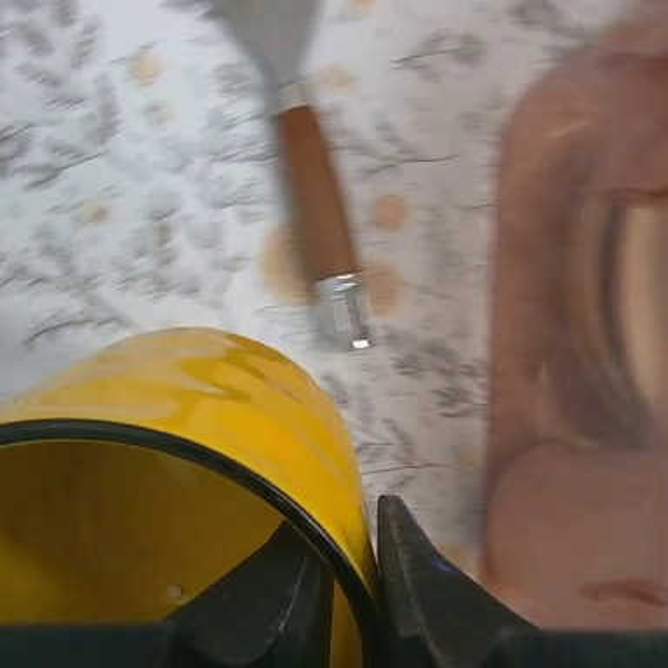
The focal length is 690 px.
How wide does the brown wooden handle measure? 2.2 centimeters
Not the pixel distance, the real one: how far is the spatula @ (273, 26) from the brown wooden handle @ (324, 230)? 9.7 centimeters
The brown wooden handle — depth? 30.9 centimeters
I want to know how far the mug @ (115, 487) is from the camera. 17.6 centimeters
